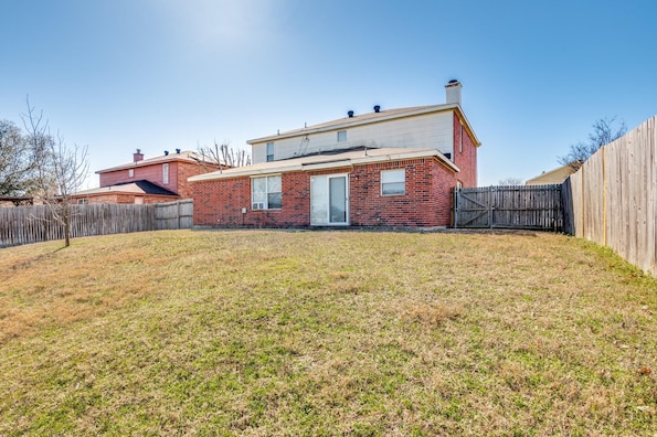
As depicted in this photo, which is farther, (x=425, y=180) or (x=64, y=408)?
(x=425, y=180)

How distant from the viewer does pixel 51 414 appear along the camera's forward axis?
2658 millimetres

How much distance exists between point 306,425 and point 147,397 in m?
1.47

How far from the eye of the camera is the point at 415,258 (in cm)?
638

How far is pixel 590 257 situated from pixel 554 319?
11.4 feet

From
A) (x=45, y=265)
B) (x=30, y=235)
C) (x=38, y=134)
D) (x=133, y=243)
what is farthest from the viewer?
(x=30, y=235)

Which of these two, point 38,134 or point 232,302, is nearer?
point 232,302

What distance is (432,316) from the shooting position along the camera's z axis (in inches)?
145

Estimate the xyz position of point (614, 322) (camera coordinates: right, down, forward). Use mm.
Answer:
(2885, 1056, 3369)

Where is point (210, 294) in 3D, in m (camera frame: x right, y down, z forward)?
(-1.78, 1.14, 4.85)

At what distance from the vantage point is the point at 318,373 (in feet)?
9.22

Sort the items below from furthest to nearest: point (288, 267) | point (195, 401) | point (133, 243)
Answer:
point (133, 243) → point (288, 267) → point (195, 401)

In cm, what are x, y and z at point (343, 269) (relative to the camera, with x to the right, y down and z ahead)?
(27, 90, 570)

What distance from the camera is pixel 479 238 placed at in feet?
28.8

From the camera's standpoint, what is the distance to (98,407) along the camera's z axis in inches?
106

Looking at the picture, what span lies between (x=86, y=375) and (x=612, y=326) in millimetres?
5230

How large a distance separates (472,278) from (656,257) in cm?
218

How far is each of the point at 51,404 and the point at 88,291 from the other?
11.2ft

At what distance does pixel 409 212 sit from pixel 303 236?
4.12 m

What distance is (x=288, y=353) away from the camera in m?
3.17

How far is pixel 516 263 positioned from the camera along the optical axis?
19.2 ft

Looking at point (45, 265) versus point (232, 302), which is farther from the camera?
point (45, 265)

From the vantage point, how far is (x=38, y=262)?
8559 mm
